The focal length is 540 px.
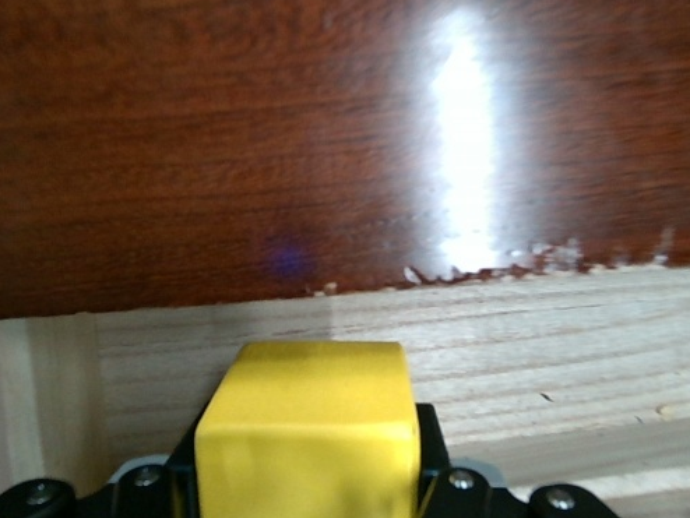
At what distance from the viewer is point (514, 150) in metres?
0.139

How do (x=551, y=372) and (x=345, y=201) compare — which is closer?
(x=345, y=201)

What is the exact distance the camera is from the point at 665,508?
193 mm

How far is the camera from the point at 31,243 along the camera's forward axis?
0.436 ft

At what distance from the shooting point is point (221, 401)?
0.130 metres

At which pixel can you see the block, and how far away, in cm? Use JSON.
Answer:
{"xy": [307, 453], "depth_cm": 11.9}

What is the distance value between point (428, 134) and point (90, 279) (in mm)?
92

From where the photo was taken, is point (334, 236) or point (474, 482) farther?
point (334, 236)

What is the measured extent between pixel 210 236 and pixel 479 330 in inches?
5.40

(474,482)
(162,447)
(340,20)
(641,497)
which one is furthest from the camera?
(162,447)

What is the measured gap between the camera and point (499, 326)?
0.232 meters

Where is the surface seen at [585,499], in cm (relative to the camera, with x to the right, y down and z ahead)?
(4.7, 4.7, 10.5)

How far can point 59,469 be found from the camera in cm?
18.0

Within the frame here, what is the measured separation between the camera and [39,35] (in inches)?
5.16

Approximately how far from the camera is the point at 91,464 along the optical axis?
0.676 ft

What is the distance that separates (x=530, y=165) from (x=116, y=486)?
4.83 inches

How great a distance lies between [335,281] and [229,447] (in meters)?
0.046

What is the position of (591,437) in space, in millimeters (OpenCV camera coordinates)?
(106, 76, 231)
